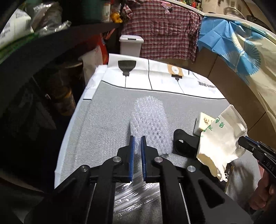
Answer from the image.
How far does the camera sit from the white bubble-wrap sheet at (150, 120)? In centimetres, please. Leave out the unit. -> 14.7
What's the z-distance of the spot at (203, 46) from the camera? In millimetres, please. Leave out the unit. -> 734
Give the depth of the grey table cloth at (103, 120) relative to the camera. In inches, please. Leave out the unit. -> 6.7
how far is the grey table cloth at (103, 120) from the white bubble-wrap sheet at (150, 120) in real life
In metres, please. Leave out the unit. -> 0.077
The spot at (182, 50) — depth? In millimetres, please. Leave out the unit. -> 884
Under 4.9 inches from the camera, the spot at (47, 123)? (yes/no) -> no
